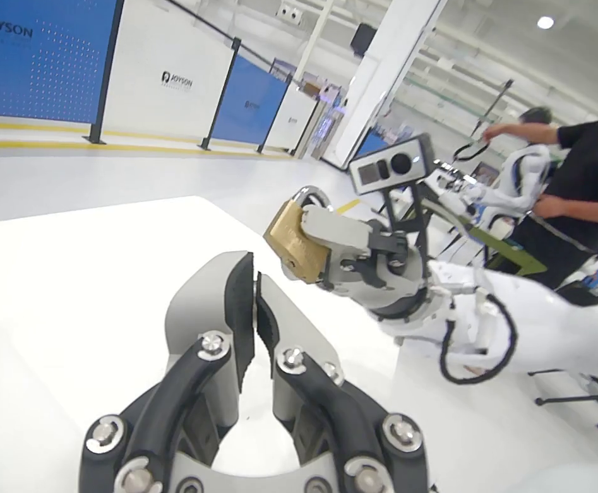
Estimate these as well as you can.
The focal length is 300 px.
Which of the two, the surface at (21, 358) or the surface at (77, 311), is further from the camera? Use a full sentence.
Depth comparison of the surface at (21, 358) and the surface at (77, 311): the farther is the surface at (77, 311).
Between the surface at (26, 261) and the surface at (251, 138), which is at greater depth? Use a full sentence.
Depth comparison of the surface at (26, 261) and the surface at (251, 138): the farther is the surface at (251, 138).
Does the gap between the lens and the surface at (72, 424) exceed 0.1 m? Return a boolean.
true
